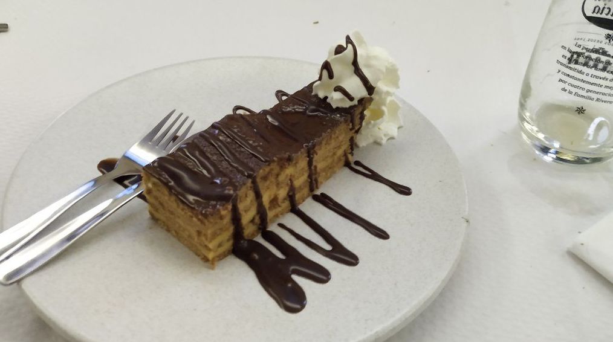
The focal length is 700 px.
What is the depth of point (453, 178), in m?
0.327
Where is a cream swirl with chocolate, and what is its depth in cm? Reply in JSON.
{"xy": [361, 83], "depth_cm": 33.0}
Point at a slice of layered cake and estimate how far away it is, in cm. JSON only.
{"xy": [268, 154], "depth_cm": 30.4}
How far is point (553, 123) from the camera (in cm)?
36.7
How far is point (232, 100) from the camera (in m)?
0.372
